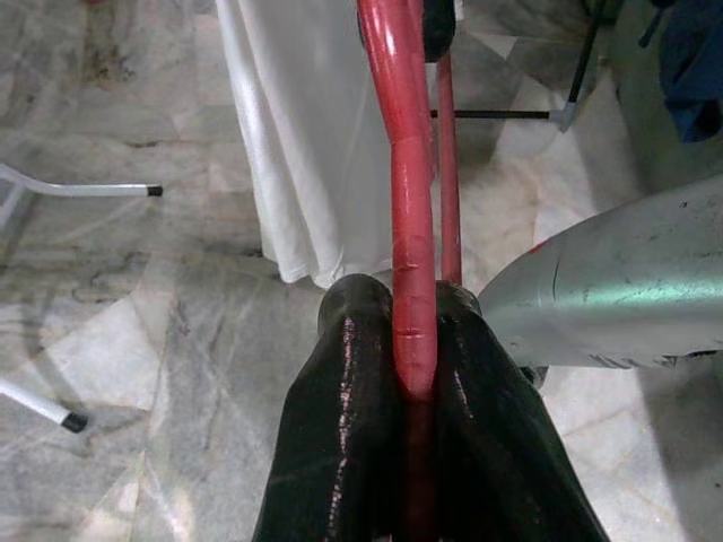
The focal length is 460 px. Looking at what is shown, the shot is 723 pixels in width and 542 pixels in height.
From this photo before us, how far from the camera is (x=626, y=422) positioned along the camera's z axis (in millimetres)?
770

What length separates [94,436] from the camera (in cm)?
76.8

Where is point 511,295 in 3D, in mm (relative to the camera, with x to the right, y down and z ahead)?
(103, 17, 329)

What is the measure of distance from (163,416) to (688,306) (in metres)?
0.783

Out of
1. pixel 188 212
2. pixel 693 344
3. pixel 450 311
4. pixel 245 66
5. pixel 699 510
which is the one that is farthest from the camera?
pixel 188 212

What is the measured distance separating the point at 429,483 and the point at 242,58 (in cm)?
42.8

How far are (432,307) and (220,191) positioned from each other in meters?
0.987

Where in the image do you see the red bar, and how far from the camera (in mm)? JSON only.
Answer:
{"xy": [411, 225], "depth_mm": 71}

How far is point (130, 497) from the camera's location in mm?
724

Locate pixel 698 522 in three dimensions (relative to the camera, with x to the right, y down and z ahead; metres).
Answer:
(0.509, 0.385, 0.710)

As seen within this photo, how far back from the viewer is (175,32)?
124.1 cm

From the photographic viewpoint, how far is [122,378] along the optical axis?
2.660 ft

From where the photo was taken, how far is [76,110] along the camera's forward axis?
1.105 m

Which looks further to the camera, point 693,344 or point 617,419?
point 617,419

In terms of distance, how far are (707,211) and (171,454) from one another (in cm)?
79.0

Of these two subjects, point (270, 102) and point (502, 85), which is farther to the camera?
point (502, 85)

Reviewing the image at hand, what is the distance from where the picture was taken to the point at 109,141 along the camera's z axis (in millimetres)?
1054

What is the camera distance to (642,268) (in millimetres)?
238
